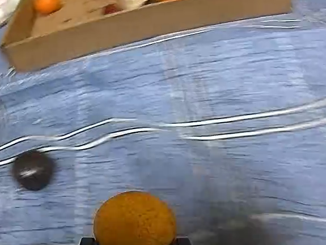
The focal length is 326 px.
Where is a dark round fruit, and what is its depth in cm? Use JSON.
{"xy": [32, 171], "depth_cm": 18.7}
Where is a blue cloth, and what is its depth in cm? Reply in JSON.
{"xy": [293, 181], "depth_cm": 15.5}
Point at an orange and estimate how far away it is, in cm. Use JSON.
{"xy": [135, 237], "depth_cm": 11.2}
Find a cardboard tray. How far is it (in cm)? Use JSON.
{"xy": [150, 28], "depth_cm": 27.9}
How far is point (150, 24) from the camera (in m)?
0.276
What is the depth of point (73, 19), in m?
0.367
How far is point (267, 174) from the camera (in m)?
0.161
